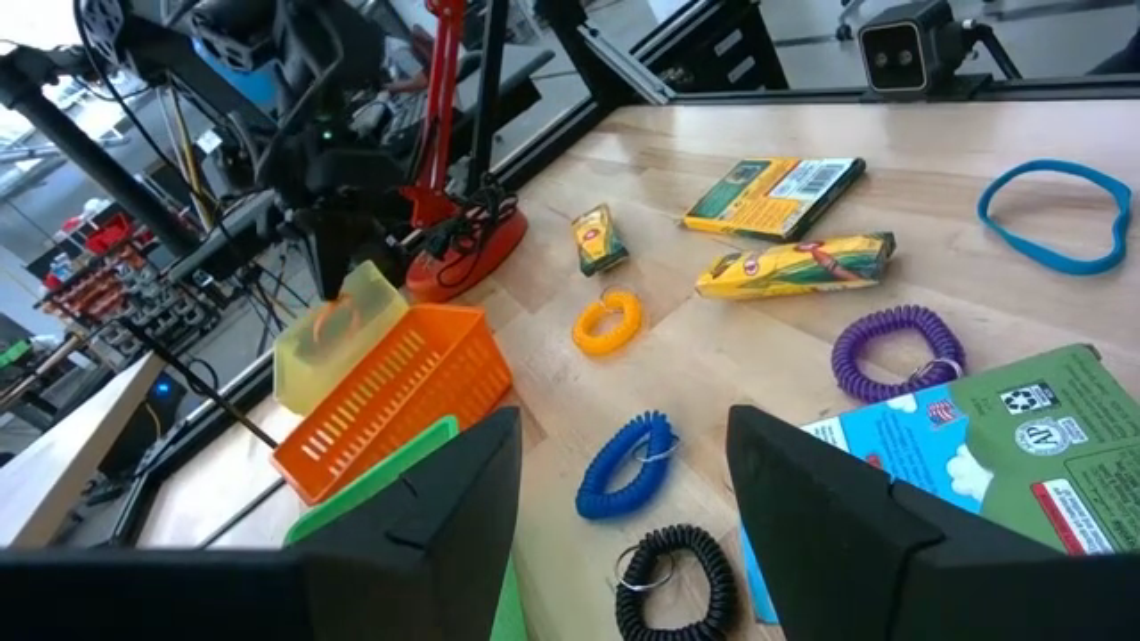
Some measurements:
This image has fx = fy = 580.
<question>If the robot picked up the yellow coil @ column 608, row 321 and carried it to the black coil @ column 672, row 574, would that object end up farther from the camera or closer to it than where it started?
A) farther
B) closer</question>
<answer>B</answer>
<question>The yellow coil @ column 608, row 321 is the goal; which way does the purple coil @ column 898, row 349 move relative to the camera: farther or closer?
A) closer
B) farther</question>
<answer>B</answer>
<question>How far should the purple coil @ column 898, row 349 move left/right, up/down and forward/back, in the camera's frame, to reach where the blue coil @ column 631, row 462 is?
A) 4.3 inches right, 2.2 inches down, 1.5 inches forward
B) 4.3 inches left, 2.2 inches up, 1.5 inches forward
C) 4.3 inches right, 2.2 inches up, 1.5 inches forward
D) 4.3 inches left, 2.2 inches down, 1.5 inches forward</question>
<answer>D</answer>
